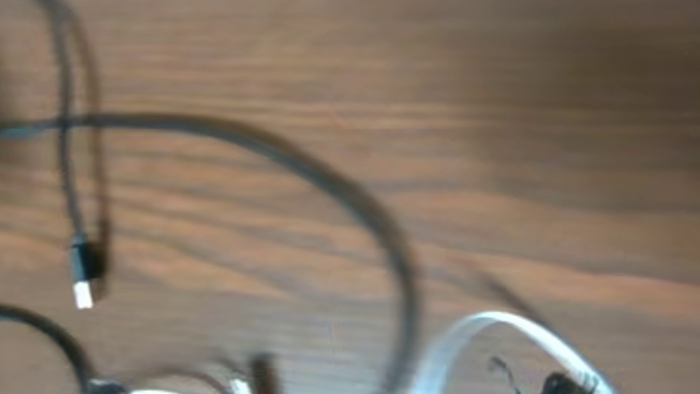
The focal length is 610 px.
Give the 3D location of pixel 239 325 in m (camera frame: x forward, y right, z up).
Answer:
(0.275, -0.051, -0.059)

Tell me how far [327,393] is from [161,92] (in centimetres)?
16.8

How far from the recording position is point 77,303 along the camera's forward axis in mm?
294

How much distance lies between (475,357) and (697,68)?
0.485ft

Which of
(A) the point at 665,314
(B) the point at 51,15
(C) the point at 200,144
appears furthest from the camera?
(B) the point at 51,15

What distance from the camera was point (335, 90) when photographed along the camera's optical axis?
0.28m

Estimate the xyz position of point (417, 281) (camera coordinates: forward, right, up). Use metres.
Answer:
(0.261, 0.029, -0.036)

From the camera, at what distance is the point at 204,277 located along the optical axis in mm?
283

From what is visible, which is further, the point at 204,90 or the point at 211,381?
the point at 204,90

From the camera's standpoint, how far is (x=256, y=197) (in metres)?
0.28

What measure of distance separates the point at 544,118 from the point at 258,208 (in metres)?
0.13

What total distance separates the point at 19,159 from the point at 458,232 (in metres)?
0.23

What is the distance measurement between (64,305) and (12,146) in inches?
3.65

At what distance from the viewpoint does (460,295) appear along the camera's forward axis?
25.7 centimetres

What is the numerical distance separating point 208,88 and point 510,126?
0.474 feet

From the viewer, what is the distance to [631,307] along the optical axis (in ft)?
0.79

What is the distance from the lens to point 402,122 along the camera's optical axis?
0.900 feet

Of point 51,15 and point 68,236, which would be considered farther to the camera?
point 51,15

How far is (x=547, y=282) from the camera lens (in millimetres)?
250

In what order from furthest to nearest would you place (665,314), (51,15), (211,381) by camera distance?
(51,15), (211,381), (665,314)

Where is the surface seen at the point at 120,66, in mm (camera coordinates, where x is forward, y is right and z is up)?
(311, -119, 68)

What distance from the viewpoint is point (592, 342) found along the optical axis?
0.24 metres

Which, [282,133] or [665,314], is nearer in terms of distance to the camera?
[665,314]
